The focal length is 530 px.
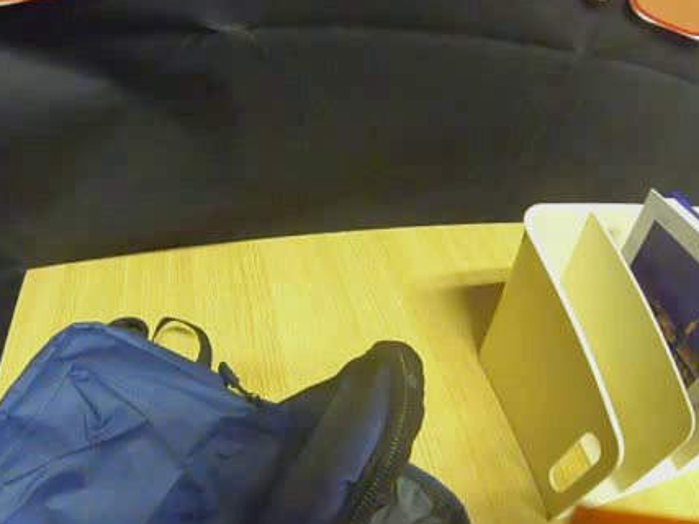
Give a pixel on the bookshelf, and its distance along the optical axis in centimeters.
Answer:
(593,365), 36.4 centimeters

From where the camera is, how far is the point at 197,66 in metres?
0.424

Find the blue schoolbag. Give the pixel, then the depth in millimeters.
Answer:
(79,496), 270 millimeters

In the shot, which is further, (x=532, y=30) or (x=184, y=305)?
(x=184, y=305)

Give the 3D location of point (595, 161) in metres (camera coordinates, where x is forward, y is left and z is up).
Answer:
(0.656, -0.338, 0.168)

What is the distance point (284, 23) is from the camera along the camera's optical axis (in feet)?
1.328

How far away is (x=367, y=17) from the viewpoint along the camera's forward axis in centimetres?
41.6

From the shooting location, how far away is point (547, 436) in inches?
16.55

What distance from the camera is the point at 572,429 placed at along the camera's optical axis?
385 millimetres

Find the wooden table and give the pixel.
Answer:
(357,298)

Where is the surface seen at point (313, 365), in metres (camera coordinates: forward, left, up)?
(0.520, 0.035, -0.119)

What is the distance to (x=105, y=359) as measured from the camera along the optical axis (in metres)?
0.357

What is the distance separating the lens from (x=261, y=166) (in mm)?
550

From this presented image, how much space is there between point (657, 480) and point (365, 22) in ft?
1.853

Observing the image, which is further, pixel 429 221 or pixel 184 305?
pixel 429 221

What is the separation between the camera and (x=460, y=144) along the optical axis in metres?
0.583

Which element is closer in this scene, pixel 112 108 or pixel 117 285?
pixel 112 108

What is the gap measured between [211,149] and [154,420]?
1.031ft

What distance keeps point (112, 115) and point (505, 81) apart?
0.391 m

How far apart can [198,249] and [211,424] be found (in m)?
0.348
